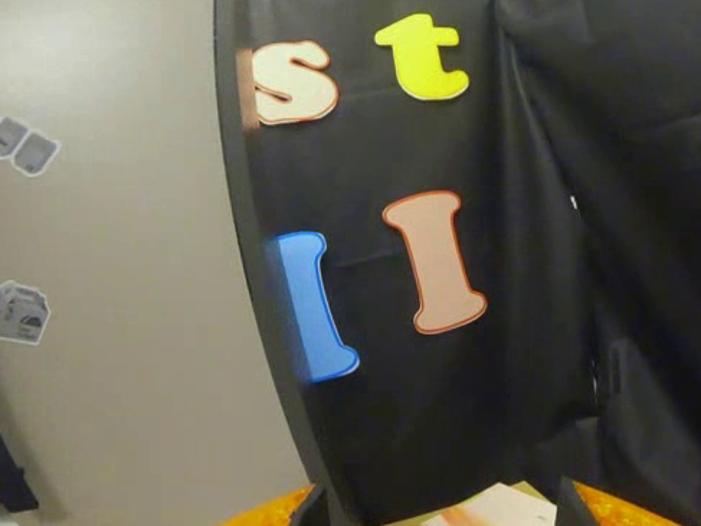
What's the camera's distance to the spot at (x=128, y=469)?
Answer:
278 mm
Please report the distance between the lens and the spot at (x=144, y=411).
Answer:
284 mm
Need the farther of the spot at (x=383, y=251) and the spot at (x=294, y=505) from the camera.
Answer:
the spot at (x=383, y=251)
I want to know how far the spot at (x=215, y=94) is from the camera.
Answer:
305 mm
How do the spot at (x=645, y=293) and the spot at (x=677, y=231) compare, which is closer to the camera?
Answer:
the spot at (x=677, y=231)
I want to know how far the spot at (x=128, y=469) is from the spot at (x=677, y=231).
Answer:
810 mm
